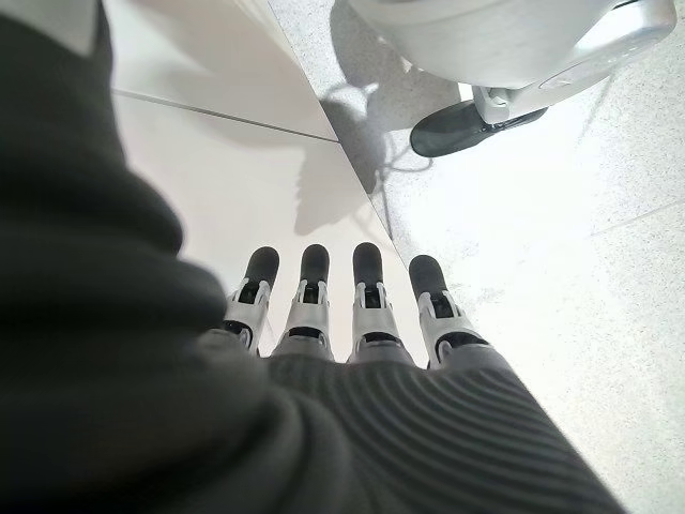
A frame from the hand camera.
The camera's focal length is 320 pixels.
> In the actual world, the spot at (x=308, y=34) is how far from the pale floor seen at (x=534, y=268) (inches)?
19.6 in.
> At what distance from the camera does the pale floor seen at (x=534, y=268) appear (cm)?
48.8 cm.
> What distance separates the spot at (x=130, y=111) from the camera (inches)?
6.3 in.
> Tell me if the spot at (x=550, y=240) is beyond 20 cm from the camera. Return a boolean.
True
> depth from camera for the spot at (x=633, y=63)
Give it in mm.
405 mm.
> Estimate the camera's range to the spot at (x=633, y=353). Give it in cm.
45.9 cm.
